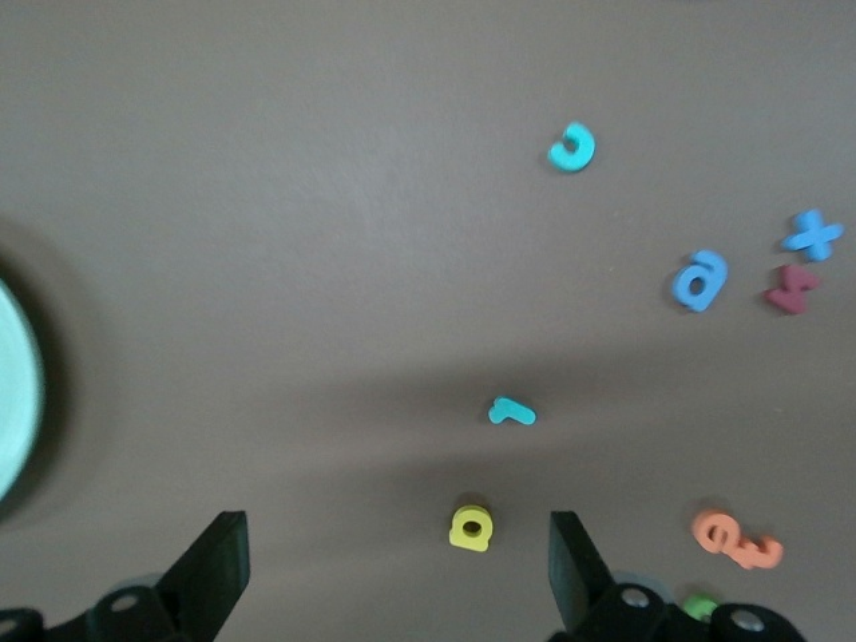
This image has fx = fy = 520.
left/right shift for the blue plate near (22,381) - Left: 217 millimetres
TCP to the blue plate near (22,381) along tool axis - 123 millimetres
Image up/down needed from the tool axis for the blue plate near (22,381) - Up
